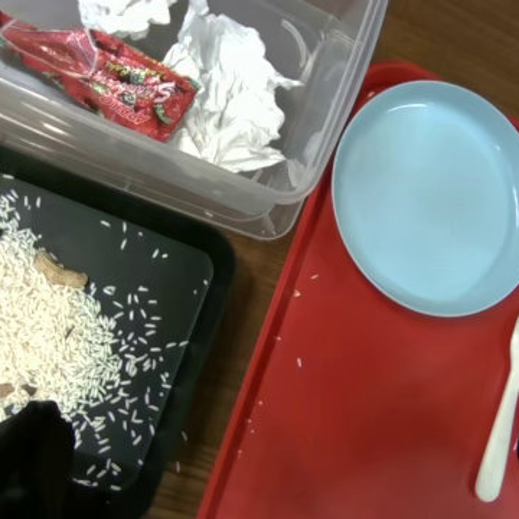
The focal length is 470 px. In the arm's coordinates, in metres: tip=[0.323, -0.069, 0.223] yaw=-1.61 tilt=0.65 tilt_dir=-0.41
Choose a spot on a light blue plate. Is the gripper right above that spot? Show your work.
Light blue plate: pixel (437, 192)
Where the gripper would land: (203, 358)
Offset right in the picture ≈ 0.182 m
Offset up in the picture ≈ 0.131 m
Picture right, in the arm's axes = (cos(yaw), sin(yaw)) = (cos(-1.61), sin(-1.61)) = (-0.039, -0.999)
Picture up, in the arm's axes = (-sin(yaw), cos(yaw)) = (0.999, -0.039)
Move = offset right * picture right + offset up * picture up = 0.182 * (-0.039, -0.999) + 0.131 * (0.999, -0.039) = (0.124, -0.187) m
Target = tip + move = (0.323, -0.069) + (0.124, -0.187) = (0.447, -0.256) m
Distance to move = sqrt(0.124^2 + (-0.187)^2) = 0.224 m
Lined up (within 0.02 m)? 0.224 >= 0.02, so no
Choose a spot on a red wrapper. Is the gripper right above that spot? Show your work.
Red wrapper: pixel (114, 80)
Where the gripper would land: (203, 358)
Offset right in the picture ≈ -0.065 m
Offset up in the picture ≈ 0.178 m
Picture right, in the arm's axes = (cos(yaw), sin(yaw)) = (cos(-1.61), sin(-1.61)) = (-0.039, -0.999)
Picture up, in the arm's axes = (-sin(yaw), cos(yaw)) = (0.999, -0.039)
Move = offset right * picture right + offset up * picture up = -0.065 * (-0.039, -0.999) + 0.178 * (0.999, -0.039) = (0.180, 0.058) m
Target = tip + move = (0.323, -0.069) + (0.180, 0.058) = (0.503, -0.011) m
Distance to move = sqrt(0.180^2 + 0.058^2) = 0.189 m
Lined up (within 0.02 m)? 0.189 >= 0.02, so no
